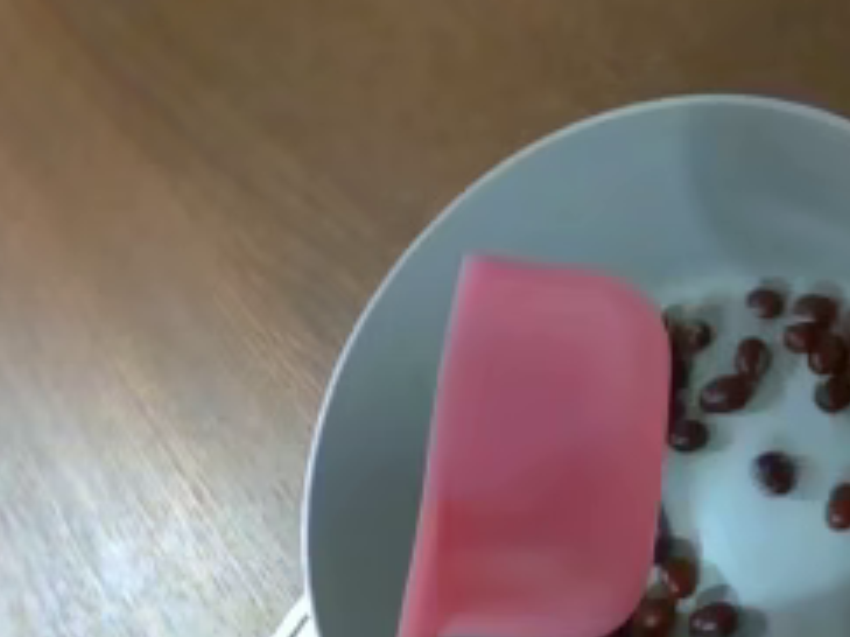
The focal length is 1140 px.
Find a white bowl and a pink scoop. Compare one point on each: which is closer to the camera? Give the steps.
White bowl: pixel (704, 194), depth: about 19.7 cm
Pink scoop: pixel (543, 474), depth: about 11.0 cm
Comparison: 11.0 < 19.7
Closer to the camera: pink scoop
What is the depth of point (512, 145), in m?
0.32
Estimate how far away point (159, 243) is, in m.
0.40
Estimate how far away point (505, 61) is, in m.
0.33
